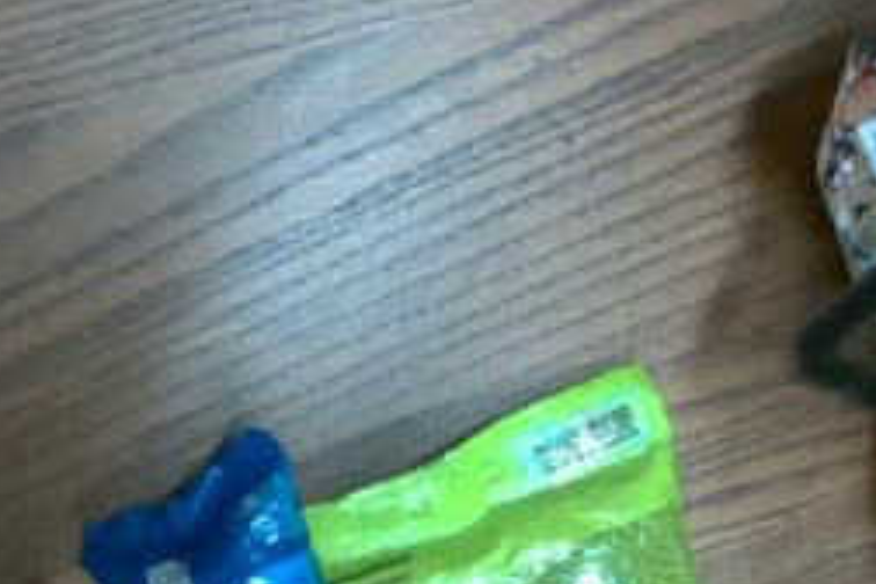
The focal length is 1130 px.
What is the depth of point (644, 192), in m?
0.335
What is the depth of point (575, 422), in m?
0.332
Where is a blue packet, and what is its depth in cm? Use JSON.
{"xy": [199, 561], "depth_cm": 28.2}
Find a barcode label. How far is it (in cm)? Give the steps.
Pixel: (599, 436)
Opposite edges: (527, 465), (633, 420)
Apparent size = √((633 - 527)² + (465 - 420)²) = 115 px
True size ≈ 3.4 cm
Depth = focal length × true size / apparent size = 1130 × 3.4 / 115 = 33.4 cm
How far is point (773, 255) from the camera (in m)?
0.347
